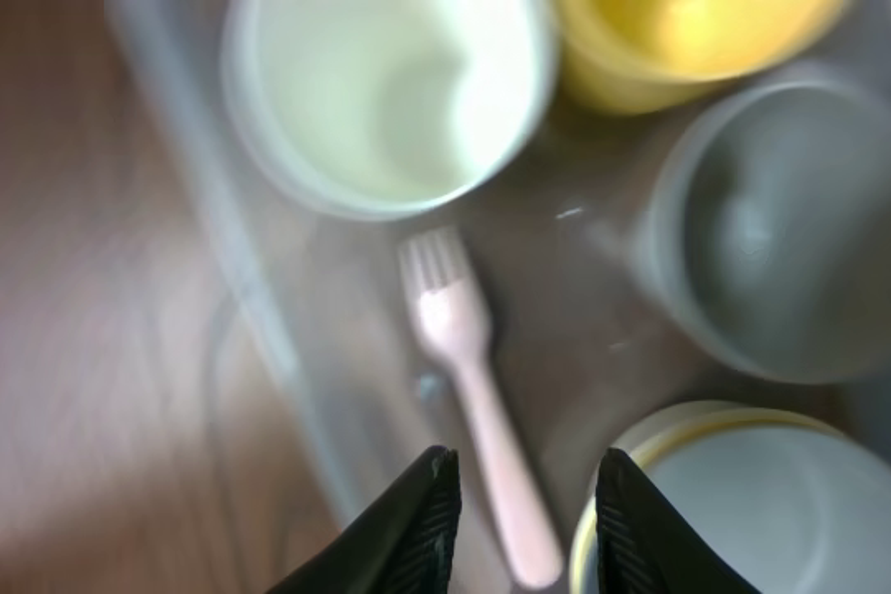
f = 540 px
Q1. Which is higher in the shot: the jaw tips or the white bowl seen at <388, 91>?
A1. the white bowl seen at <388, 91>

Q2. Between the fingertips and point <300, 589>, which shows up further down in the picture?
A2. point <300, 589>

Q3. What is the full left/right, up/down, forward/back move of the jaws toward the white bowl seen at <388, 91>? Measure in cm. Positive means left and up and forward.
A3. [3.5, 6.2, 7.4]

